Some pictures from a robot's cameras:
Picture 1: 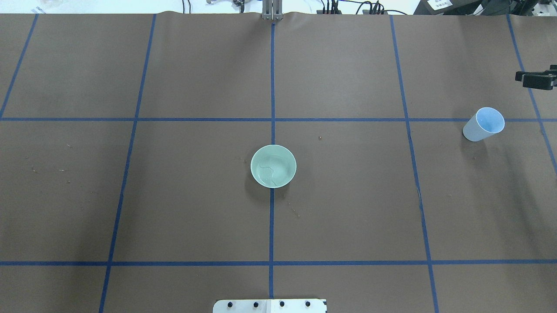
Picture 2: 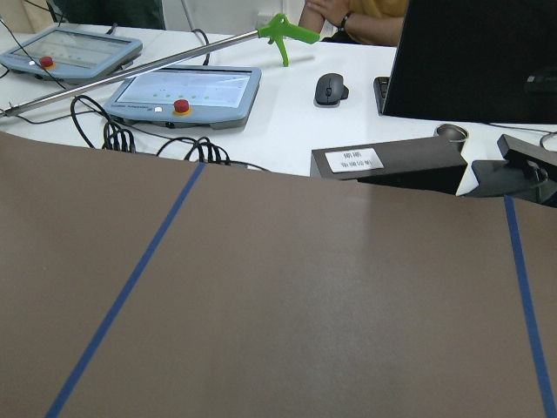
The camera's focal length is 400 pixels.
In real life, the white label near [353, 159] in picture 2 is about 0.08m long.
